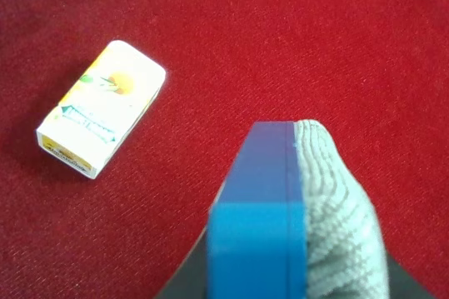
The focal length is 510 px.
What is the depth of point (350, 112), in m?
0.435
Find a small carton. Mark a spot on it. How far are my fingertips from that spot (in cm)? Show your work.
Where the fingertips would meet: at (284, 258), depth ~ 12.0 cm
Small carton: at (100, 109), depth ~ 31.3 cm
Ahead = object depth - fingertip depth = 31.3 - 12.0 = 19.3 cm
Right of the fingertips ~ -10.7 cm
Down from the fingertips ~ -4.7 cm
Distance = sqrt(ahead**2 + right**2 + down**2) = sqrt(19.3**2 + (-10.7)**2 + (-4.7)**2) = 22.6 cm
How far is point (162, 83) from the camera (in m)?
0.378
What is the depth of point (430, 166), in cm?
45.0
